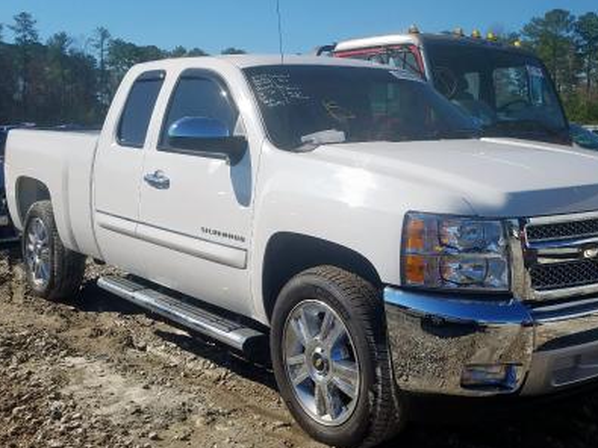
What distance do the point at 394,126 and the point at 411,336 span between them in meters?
1.79

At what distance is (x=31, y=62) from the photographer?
7473 cm

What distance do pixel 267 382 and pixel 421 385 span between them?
67.4 inches

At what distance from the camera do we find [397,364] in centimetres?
311

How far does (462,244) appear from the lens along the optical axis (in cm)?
299

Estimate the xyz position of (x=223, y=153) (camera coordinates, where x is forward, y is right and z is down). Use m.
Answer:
(4.14, -0.41, -0.38)

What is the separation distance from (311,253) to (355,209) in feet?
1.74

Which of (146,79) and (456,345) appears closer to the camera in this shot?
(456,345)

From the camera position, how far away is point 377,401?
326 centimetres

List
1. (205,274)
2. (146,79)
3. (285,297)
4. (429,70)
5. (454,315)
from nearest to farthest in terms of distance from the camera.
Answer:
(454,315) → (285,297) → (205,274) → (146,79) → (429,70)

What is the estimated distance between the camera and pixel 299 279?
3.61 metres

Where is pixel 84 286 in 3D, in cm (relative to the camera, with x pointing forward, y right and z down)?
(710, -196, 57)

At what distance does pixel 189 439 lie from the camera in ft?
12.6

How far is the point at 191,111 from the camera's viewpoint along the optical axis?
477cm

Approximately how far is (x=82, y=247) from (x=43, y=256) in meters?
0.87

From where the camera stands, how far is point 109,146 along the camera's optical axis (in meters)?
5.37

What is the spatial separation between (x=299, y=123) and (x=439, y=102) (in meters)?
1.22

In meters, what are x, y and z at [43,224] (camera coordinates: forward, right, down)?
(6.39, -2.10, 0.00)

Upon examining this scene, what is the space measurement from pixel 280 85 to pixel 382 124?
641 millimetres

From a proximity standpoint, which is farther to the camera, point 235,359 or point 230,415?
point 235,359

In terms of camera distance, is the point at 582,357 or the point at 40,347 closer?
the point at 582,357

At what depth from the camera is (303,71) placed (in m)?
4.59

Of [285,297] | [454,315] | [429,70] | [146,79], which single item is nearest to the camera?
[454,315]
